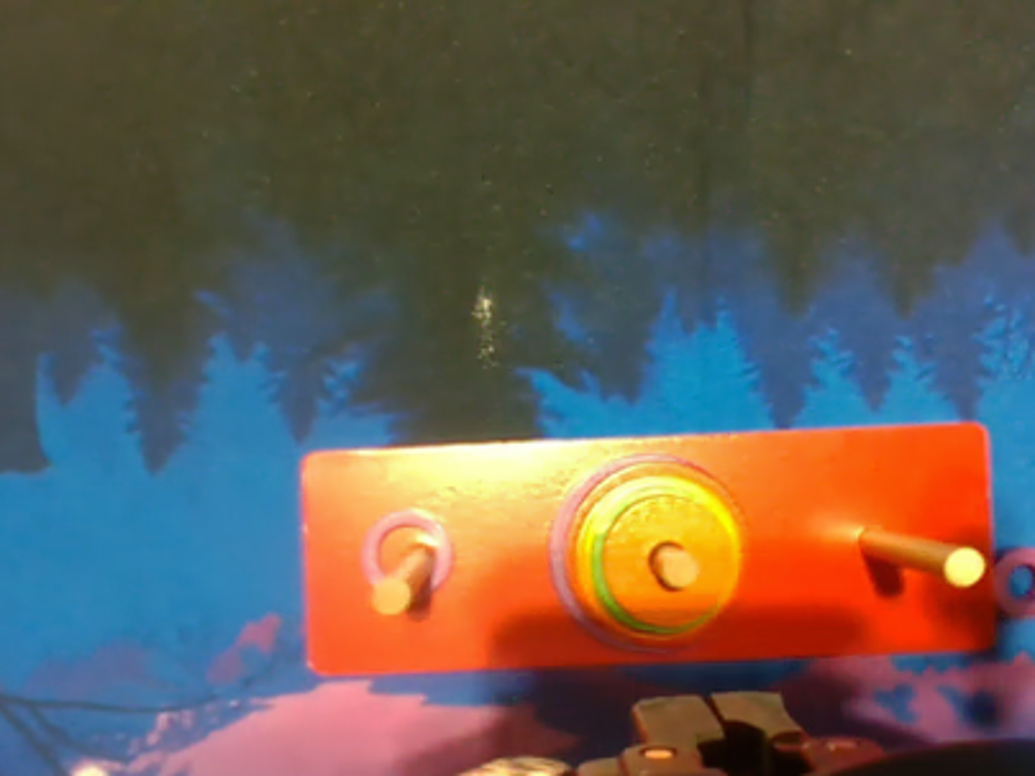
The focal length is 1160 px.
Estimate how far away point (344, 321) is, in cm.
31.2
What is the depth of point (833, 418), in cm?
31.3
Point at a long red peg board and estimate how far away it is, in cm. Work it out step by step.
Pixel: (897, 477)
Edges: (306, 564), (990, 536)
Size in pixels = √((990 - 306)² + (564 - 536)²) = 685 px
Real size ≈ 17.9 cm
Depth = focal length · real size / size in pixels = 1160 · 17.9 / 685 = 30.3 cm
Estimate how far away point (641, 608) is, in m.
0.263
